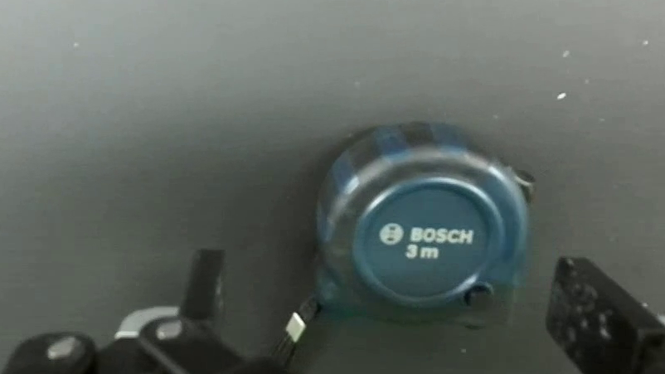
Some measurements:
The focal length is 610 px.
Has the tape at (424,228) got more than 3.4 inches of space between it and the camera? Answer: yep
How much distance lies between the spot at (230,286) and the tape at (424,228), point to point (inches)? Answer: roughly 3.0 inches
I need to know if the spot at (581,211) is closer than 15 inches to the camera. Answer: yep
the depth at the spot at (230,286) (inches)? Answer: roughly 8.5 inches
